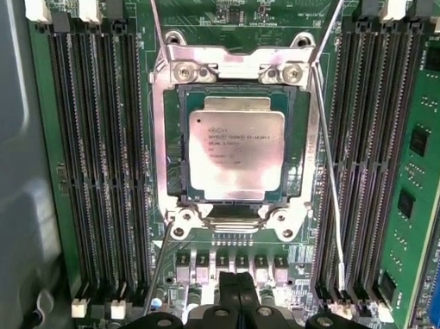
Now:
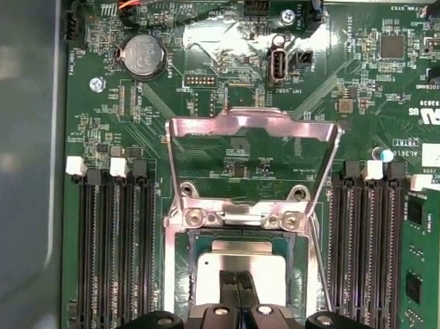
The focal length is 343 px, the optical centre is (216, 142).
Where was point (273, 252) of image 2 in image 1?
[271, 108]
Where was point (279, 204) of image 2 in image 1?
[280, 52]
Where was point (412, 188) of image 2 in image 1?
[437, 30]
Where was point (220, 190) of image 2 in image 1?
[212, 41]
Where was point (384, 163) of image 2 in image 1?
[407, 1]
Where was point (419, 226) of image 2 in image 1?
[438, 74]
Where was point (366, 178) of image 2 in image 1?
[384, 19]
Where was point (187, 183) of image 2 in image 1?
[174, 33]
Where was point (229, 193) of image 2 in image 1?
[222, 43]
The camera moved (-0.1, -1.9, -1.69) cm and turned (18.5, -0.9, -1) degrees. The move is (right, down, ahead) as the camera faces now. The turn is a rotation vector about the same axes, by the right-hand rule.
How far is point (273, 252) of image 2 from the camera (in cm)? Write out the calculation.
In image 1: (271, 108)
Lens distortion: small
With the camera's turn undone = (271, 108) rotated by (-18.5, 0.9, 1) degrees = (277, 221)
Parallax in y = 221 - 252 = -31 px
Pixels from centre = 221 - 142 = 79 px
Depth = (focal length * move down - pixels from centre * move ahead) / parallax = (343 * (-1.9) - 79 * (-1.69)) / (-31) = (-651.7 - (-133.51)) / (-31) = -518.19 / (-31) = 16.7 cm
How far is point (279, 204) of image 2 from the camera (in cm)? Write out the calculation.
In image 1: (280, 52)
Lens distortion: small
With the camera's turn undone = (280, 52) rotated by (-18.5, 0.9, 1) degrees = (284, 166)
Parallax in y = 166 - 204 = -38 px
Pixels from centre = 166 - 142 = 24 px
Depth = (focal length * move down - pixels from centre * move ahead) / parallax = (343 * (-1.9) - 24 * (-1.69)) / (-38) = (-651.7 - (-40.56)) / (-38) = -611.14 / (-38) = 16.1 cm
